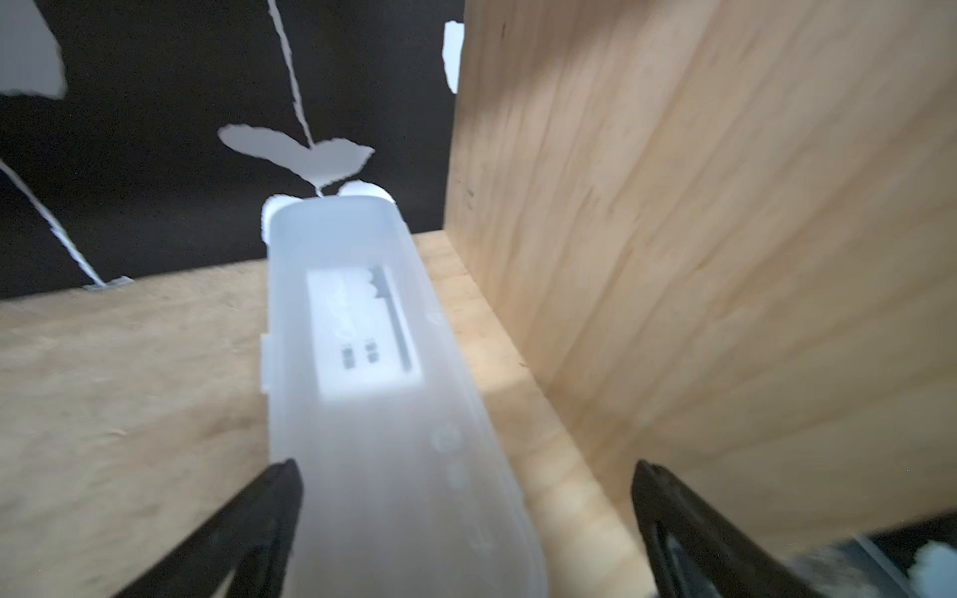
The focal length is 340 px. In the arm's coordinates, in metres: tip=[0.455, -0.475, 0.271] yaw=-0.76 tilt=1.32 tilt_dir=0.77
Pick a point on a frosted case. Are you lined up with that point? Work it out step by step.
Frosted case: at (367, 407)
Going straight down, the gripper lands at: (456, 520)
Gap right in the image ≈ -0.036 m
Gap up in the image ≈ 0.028 m
Image right, in the arm's axes = (cos(yaw), sin(yaw)) = (cos(-0.76), sin(-0.76)) = (0.725, -0.689)
Image up, in the arm's axes = (-sin(yaw), cos(yaw)) = (0.689, 0.725)
Move = gap right × image right + gap up × image up = -0.036 × (0.725, -0.689) + 0.028 × (0.689, 0.725) = (-0.007, 0.045) m
Goal = tip + move = (0.455, -0.475) + (-0.007, 0.045) = (0.448, -0.430) m
Length of the move = √((-0.007)² + 0.045²) = 0.046 m
Lined up (within 0.02 m)? 0.046 ≥ 0.02, so no
